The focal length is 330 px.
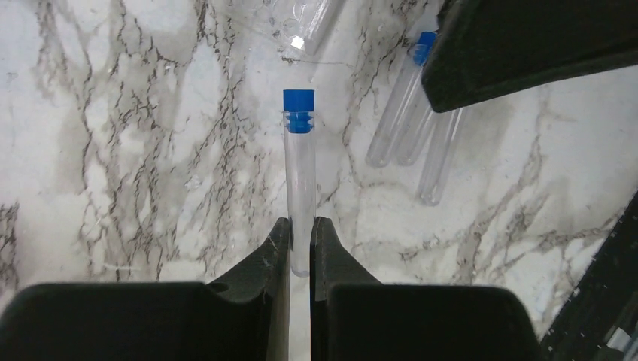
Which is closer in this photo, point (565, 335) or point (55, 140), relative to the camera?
point (55, 140)

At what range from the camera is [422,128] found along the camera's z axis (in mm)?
208

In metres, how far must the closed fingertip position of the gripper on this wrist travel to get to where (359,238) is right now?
0.081

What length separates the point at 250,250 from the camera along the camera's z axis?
22.1cm

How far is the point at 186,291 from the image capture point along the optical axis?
3.7 centimetres

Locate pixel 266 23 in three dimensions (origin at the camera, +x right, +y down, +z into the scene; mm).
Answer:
(-33, -96, 194)

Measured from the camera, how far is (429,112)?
0.677ft

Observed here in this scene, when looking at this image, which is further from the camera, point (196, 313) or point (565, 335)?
point (565, 335)

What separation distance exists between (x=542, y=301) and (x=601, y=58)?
22.3 cm

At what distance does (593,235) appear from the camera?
225mm

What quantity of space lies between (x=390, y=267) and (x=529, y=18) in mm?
181

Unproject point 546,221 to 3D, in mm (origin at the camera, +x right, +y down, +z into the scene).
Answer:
(155, 26, 223)

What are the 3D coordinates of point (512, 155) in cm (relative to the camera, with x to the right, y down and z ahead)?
(12.6, -1.9, 21.3)

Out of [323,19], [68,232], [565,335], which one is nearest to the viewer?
[323,19]

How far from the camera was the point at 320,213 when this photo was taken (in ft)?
0.714

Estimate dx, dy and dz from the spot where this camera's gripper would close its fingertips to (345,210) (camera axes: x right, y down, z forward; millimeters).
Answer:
(23, -1, 68)

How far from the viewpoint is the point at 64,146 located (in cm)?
20.5

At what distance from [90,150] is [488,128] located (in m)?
0.256

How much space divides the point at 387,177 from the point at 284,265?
0.419 ft

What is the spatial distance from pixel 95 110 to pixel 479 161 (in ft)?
0.812

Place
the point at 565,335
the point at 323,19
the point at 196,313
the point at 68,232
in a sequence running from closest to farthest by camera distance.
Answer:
the point at 196,313 < the point at 323,19 < the point at 68,232 < the point at 565,335

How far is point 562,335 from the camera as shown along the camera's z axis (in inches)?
9.39

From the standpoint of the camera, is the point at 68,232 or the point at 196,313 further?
the point at 68,232

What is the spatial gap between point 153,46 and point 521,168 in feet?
0.806

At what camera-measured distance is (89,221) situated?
21.5cm

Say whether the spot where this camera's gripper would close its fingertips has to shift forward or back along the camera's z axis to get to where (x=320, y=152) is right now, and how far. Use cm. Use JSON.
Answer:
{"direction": "forward", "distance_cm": 6.0}

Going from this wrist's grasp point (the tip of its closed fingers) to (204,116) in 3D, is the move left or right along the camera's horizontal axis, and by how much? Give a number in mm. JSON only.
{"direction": "left", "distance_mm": 67}
